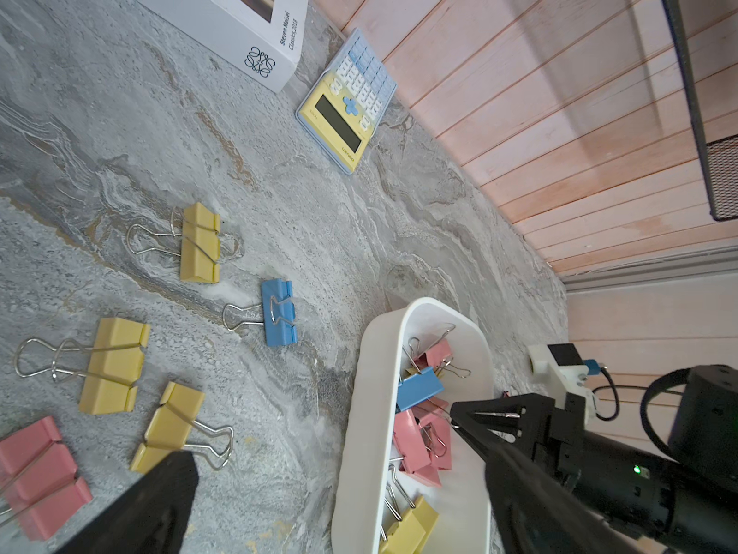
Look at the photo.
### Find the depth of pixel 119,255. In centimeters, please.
18.7cm

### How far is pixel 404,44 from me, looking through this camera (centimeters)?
40.8cm

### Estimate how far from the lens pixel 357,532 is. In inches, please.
8.9in

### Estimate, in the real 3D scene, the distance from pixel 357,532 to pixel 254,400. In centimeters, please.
11.9cm

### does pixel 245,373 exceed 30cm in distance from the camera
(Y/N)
N

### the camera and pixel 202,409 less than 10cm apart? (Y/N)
N

